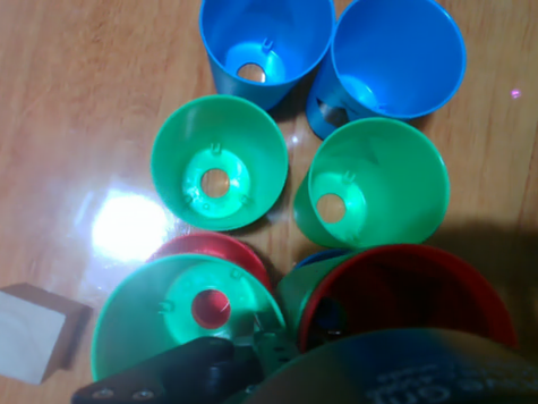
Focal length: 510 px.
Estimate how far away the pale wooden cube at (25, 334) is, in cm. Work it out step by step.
Actual size ≈ 6.0 cm
Endpoints: (9, 377), (42, 290)
Apparent size = sqrt((42 - 9)^2 + (377 - 290)^2) = 93 px
Depth = focal length * actual size / apparent size = 510 * 6.0 / 93 = 32.9 cm
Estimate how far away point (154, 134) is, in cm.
37.9
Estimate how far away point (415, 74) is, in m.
0.318
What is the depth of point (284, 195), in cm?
37.6
